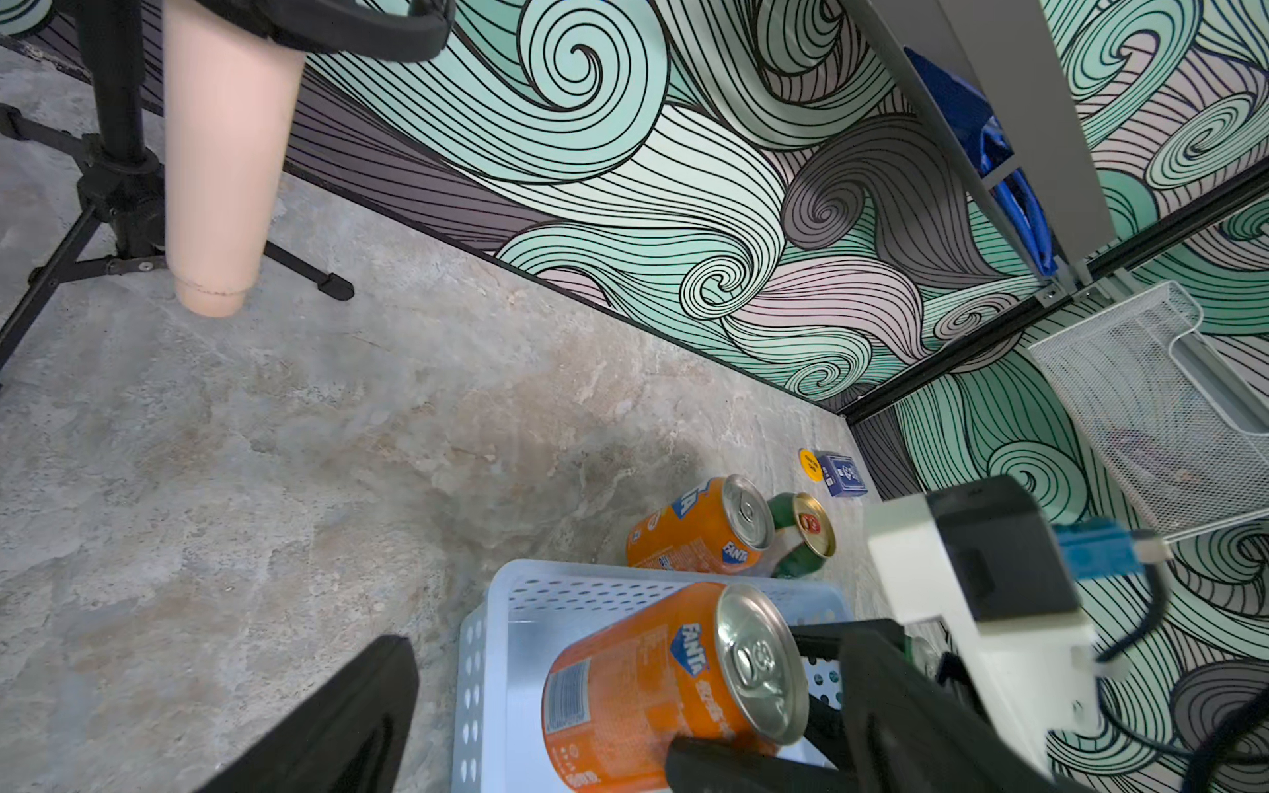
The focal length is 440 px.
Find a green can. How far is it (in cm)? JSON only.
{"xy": [804, 543], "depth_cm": 36.2}
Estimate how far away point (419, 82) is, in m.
0.366
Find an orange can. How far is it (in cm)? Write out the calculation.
Pixel: (711, 532)
Endpoints: (647, 518), (773, 527)
Size in the image = √((773 - 647)² + (527 - 518)²) = 126 px
Real size ≈ 9.6 cm
Distance from the camera = focal length × real size / size in the image = 440 × 9.6 / 126 = 33.5 cm
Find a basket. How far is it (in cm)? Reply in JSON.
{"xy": [548, 604], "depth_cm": 28.5}
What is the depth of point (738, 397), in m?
0.647
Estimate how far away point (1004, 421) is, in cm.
72.7
